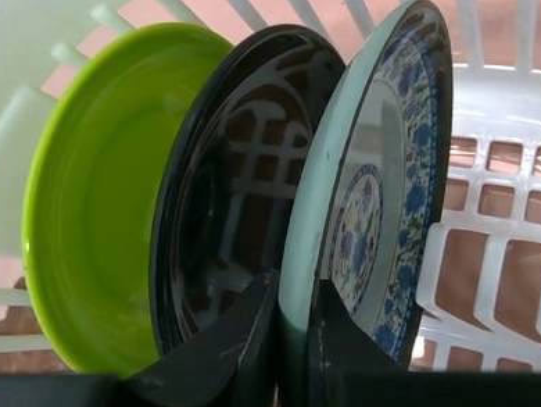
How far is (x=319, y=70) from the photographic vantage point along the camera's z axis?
0.196 meters

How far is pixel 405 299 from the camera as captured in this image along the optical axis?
0.717ft

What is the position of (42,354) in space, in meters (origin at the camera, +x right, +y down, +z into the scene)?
(-0.111, 0.074, 0.271)

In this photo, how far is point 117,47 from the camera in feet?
0.622

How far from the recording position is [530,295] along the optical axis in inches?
8.09

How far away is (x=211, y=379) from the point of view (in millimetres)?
78

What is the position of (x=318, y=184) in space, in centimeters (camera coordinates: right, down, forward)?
(1.0, -0.4, 11.1)

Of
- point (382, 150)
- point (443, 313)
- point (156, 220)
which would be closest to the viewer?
point (156, 220)

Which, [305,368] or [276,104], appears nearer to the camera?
[305,368]

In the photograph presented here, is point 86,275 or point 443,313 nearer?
point 86,275

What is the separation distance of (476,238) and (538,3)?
0.095 metres

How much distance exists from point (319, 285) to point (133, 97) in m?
0.114

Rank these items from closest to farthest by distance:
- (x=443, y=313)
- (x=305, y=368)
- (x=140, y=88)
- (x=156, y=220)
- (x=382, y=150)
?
(x=305, y=368) → (x=156, y=220) → (x=382, y=150) → (x=140, y=88) → (x=443, y=313)

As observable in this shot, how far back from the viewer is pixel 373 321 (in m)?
0.200

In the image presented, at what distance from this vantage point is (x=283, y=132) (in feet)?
0.610

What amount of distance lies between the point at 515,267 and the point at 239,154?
122mm

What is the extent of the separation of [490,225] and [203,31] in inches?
6.12

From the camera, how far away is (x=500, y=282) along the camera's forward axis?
8.28 inches

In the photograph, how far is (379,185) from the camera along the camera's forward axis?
185mm

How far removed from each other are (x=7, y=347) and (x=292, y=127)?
6.65 inches

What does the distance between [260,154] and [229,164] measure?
0.042 feet

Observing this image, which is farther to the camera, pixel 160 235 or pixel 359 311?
pixel 359 311

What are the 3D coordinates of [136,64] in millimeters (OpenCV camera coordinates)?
(-47, -49, 198)
